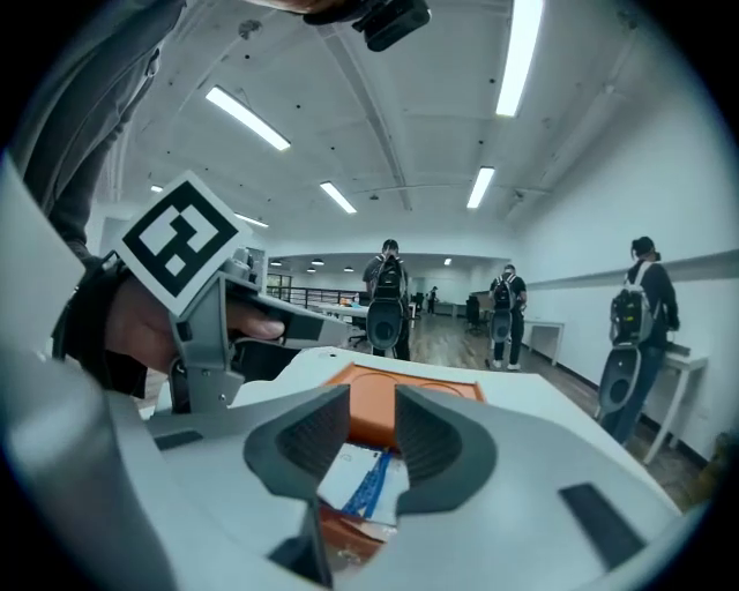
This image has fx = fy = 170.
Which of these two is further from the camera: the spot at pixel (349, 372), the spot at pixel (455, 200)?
Between the spot at pixel (349, 372) and the spot at pixel (455, 200), the more distant from the lens is the spot at pixel (455, 200).
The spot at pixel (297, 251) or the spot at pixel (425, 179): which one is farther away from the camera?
Checking the spot at pixel (297, 251) against the spot at pixel (425, 179), the farther from the camera turns out to be the spot at pixel (297, 251).
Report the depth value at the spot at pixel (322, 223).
The spot at pixel (322, 223) is at a depth of 5.07 m.
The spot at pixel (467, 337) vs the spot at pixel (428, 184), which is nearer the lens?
Looking at the spot at pixel (467, 337) and the spot at pixel (428, 184), the camera sits closer to the spot at pixel (428, 184).
